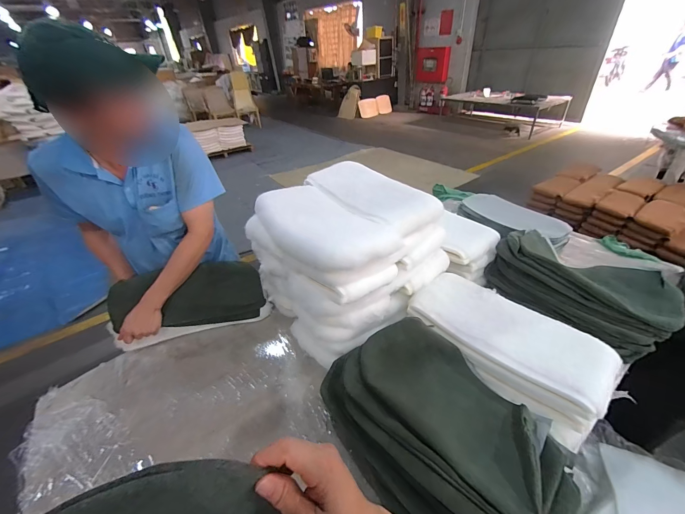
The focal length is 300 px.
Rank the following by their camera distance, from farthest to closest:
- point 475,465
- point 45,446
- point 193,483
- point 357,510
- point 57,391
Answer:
1. point 57,391
2. point 45,446
3. point 475,465
4. point 357,510
5. point 193,483

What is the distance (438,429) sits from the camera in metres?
0.630

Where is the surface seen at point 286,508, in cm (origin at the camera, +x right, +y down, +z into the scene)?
(-5.2, 23.5, 28.3)

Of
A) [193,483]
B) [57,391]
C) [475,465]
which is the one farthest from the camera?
[57,391]

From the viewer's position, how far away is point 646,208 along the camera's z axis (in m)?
2.005

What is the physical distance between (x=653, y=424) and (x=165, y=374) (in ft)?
5.837

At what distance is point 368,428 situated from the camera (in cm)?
64.7

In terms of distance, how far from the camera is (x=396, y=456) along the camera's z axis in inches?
23.40

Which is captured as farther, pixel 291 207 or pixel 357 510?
pixel 291 207

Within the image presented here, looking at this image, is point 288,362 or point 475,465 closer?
point 475,465

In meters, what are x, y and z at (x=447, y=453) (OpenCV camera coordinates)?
(0.205, 0.384, 0.589)

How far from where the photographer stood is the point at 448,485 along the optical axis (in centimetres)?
54.3

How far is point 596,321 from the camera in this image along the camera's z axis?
0.829 m

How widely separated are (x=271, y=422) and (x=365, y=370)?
29.3 cm

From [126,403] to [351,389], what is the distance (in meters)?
0.643

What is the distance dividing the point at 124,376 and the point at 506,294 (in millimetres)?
1246

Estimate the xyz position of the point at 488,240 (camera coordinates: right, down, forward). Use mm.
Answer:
(511, -59, 1061)

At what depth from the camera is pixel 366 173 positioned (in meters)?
0.997

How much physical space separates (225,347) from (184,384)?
14.6 centimetres

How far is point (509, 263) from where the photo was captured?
3.299 ft

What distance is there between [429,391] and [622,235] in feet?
7.216

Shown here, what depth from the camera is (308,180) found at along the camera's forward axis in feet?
3.379
